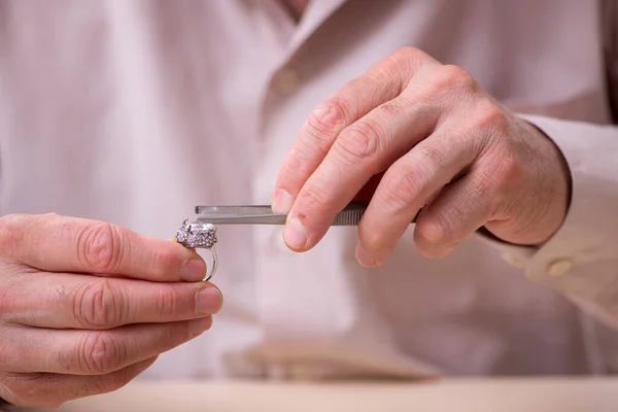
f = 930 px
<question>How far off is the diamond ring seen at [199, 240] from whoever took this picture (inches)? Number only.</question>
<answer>15.4</answer>
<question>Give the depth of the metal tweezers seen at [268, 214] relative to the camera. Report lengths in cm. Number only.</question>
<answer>38.7</answer>
